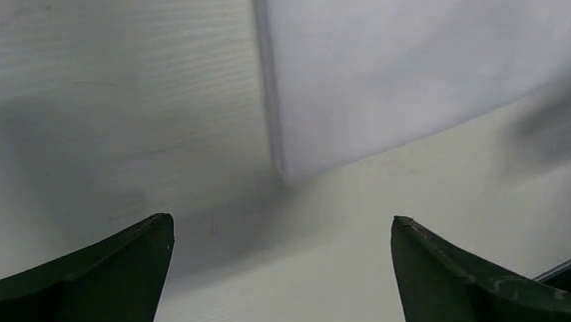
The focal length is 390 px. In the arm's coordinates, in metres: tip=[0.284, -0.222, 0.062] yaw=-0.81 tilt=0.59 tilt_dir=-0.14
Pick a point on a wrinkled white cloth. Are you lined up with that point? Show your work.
Wrinkled white cloth: pixel (397, 38)
Where the gripper would land: (237, 170)
Offset right in the image ≈ 0.083 m
Offset up in the image ≈ 0.054 m
Image right, in the arm's axes = (cos(yaw), sin(yaw)) = (cos(-0.81), sin(-0.81)) = (0.689, -0.724)
Image up, in the arm's axes = (-sin(yaw), cos(yaw)) = (0.724, 0.689)
Move = offset right × image right + offset up × image up = 0.083 × (0.689, -0.724) + 0.054 × (0.724, 0.689) = (0.096, -0.023) m
New position = tip + move = (0.284, -0.222) + (0.096, -0.023) = (0.380, -0.245) m
Length of the move = √(0.096² + (-0.023)²) = 0.099 m
Lined up (within 0.02 m)? 0.099 ≥ 0.02, so no
